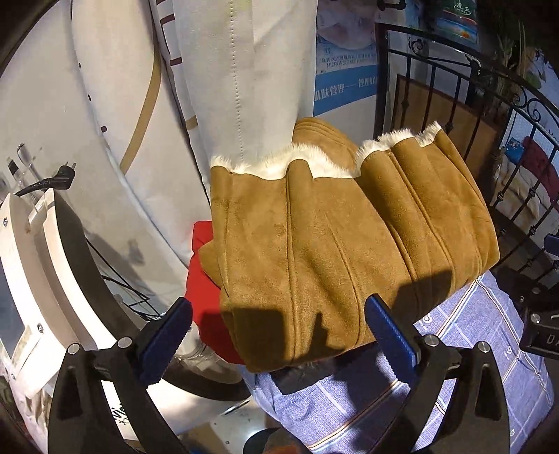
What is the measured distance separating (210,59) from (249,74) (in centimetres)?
4.9

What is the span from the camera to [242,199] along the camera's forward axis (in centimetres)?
23.0

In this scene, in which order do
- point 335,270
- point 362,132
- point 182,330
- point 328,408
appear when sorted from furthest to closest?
point 362,132
point 328,408
point 335,270
point 182,330

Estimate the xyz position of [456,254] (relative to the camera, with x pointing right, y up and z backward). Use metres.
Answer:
(0.204, -0.024, -0.183)

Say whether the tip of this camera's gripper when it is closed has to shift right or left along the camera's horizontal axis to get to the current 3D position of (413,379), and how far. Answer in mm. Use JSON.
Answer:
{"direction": "right", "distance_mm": 51}

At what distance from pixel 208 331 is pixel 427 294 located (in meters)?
0.254

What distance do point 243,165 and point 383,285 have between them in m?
0.206

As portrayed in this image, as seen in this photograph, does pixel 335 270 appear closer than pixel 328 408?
Yes

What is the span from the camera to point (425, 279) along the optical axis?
0.180 m

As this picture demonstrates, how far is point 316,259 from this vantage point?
0.189m

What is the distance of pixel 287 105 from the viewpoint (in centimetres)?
25.0

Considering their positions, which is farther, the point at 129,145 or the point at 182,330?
the point at 129,145

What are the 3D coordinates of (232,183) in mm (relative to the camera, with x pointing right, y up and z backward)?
(-52, 57, -236)

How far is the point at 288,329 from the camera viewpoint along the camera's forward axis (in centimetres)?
17.8

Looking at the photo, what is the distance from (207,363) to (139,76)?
1.879 ft

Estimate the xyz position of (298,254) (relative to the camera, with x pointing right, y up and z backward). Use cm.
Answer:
(1.8, -1.9, -19.8)

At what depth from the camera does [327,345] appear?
17.9 centimetres

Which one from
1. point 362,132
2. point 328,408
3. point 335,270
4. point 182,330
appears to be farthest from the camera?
point 362,132

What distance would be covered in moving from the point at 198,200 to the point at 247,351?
0.244 meters

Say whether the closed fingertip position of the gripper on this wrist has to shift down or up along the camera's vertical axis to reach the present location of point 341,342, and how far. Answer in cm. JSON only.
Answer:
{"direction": "down", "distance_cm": 6.9}

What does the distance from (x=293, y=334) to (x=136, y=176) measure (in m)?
0.260

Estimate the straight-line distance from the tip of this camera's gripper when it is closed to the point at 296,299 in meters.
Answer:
0.063

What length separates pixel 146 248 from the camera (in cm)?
63.2

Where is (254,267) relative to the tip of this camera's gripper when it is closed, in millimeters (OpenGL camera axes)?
(-23, 4, -68)

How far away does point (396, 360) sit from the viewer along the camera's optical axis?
0.229 ft

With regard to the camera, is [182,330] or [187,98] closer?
[182,330]

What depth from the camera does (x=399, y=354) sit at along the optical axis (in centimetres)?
6.8
